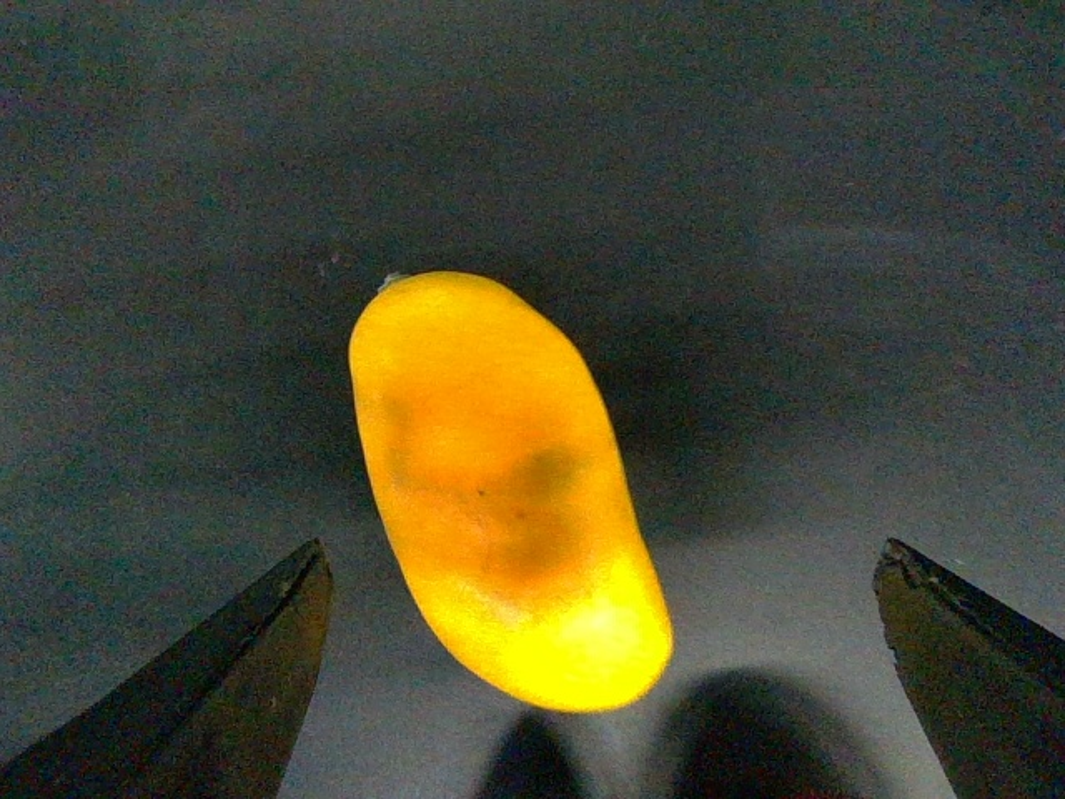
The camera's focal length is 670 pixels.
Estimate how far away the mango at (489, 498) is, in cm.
16.0
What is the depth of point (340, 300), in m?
0.216
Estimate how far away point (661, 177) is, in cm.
21.7
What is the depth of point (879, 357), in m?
0.203
